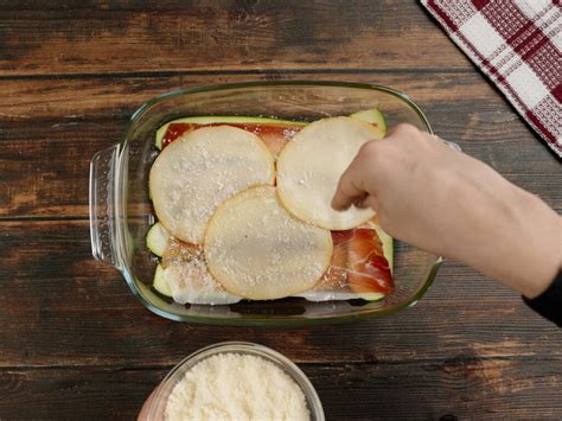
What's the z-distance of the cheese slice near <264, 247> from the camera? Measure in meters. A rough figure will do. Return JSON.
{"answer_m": 0.72}
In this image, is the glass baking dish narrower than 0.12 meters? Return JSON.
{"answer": false}
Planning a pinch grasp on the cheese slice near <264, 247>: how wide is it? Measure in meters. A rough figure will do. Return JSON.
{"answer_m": 0.10}
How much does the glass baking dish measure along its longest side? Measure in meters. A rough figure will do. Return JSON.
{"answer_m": 0.29}
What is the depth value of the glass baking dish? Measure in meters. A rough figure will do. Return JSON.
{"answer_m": 0.74}
